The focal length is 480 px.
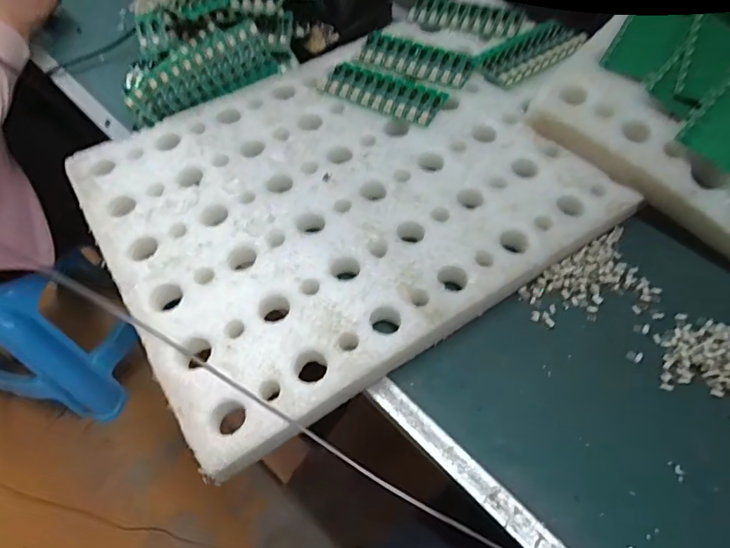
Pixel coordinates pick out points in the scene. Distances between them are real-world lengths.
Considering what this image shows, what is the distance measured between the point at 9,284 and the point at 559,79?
94.9 cm

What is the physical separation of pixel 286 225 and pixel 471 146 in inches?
8.16

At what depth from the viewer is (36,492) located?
1.074m

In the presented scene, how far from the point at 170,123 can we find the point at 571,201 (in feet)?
1.384

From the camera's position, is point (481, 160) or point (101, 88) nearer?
point (481, 160)

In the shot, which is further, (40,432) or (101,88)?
(40,432)

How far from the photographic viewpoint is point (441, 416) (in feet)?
1.238

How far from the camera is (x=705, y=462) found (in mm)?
346

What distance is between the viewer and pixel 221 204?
45.9cm

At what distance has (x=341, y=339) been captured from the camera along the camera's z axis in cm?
37.9

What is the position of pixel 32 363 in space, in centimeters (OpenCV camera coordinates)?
(-68.6, 18.5, 99.2)

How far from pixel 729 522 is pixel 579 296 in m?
0.188

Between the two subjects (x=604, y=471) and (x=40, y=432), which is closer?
(x=604, y=471)

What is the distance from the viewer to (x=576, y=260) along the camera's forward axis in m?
0.441

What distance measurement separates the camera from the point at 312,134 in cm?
51.2

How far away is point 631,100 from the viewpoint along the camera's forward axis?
45.1 centimetres

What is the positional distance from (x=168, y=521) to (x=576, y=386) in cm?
95.3

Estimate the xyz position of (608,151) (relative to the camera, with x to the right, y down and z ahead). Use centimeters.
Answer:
(23.1, -11.6, 45.6)

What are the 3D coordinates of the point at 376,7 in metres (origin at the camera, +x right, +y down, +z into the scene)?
(0.015, -0.349, 0.629)

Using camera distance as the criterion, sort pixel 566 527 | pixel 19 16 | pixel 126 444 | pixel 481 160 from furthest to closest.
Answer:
pixel 126 444 → pixel 19 16 → pixel 481 160 → pixel 566 527

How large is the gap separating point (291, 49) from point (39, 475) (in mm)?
1103

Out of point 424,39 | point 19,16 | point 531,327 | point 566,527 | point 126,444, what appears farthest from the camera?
point 126,444

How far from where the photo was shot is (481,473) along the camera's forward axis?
0.352 metres
